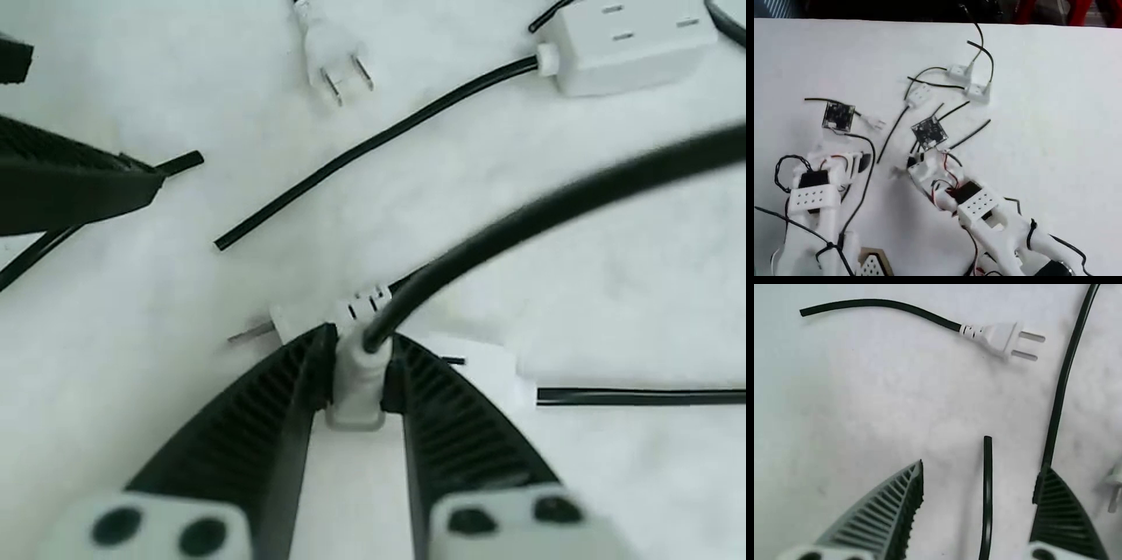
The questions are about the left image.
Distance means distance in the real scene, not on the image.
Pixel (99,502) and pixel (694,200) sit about 19.2 cm from each other.
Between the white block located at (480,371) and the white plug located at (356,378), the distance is 5.1 cm.
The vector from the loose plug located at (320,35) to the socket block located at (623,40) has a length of 11.6 cm.
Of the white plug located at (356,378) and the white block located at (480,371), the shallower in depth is the white plug.
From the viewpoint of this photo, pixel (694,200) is 18.3 cm away.
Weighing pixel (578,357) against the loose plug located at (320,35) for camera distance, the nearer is pixel (578,357).
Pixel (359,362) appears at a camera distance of 12.2 cm.
